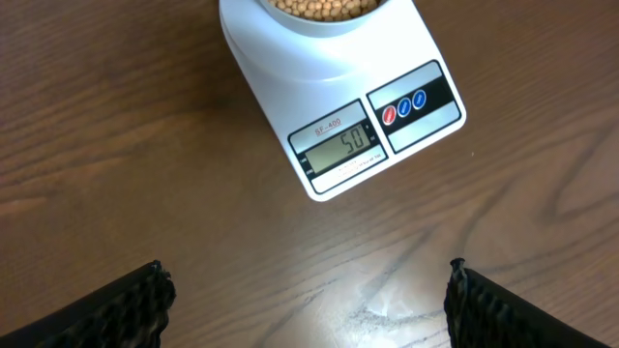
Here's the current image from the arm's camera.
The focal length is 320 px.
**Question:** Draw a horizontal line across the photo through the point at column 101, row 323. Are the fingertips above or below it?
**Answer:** Above

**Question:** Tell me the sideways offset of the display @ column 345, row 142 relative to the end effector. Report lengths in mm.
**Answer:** Right by 28 mm

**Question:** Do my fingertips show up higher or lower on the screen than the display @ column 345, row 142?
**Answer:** Lower

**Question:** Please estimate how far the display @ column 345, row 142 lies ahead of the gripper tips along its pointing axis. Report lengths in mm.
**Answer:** Roughly 171 mm

